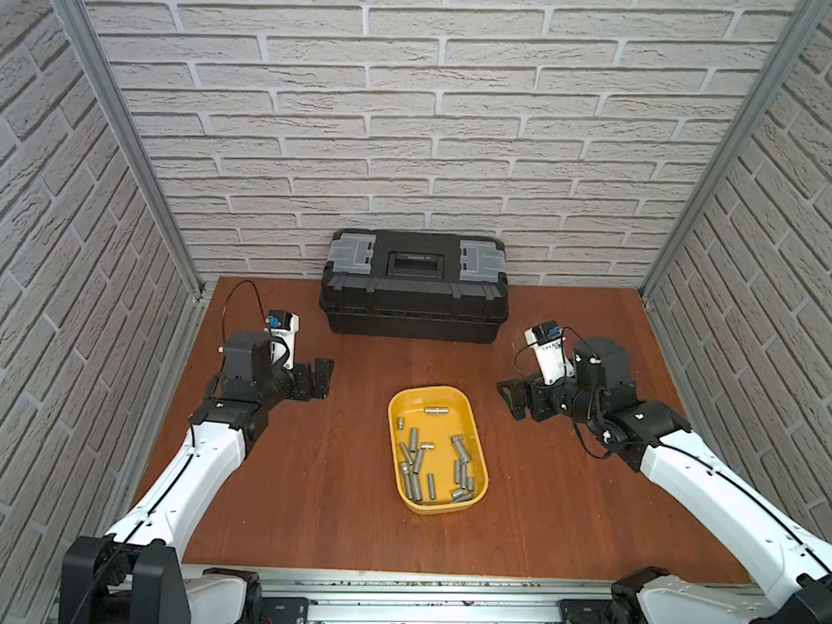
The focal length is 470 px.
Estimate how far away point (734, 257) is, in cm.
95.6
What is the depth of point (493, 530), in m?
0.858
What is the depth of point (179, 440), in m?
0.961
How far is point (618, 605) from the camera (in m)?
0.669
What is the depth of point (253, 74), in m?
0.863
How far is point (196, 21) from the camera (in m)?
0.798
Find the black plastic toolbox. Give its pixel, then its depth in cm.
(384, 284), 100.6 cm
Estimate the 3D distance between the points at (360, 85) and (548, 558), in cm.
91.7
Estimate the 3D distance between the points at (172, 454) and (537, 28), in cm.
103.3
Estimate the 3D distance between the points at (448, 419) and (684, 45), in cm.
80.1
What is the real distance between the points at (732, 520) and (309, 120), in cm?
91.8
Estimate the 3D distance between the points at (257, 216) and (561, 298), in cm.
78.0
